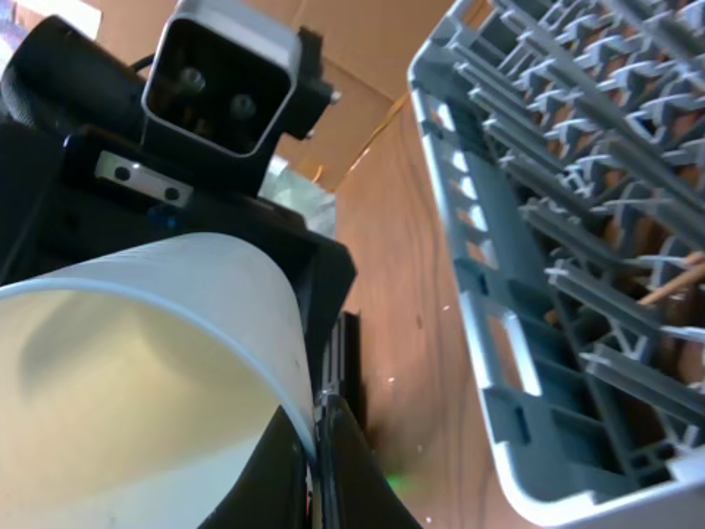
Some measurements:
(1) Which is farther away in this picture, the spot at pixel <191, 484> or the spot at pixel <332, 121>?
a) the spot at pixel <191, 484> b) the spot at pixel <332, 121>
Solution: b
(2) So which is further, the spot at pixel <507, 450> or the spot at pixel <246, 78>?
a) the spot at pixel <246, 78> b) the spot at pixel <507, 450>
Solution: b
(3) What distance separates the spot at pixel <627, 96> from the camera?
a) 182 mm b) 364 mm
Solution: b
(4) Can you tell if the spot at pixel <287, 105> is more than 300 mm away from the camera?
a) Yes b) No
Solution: b
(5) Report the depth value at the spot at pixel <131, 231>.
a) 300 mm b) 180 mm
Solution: b
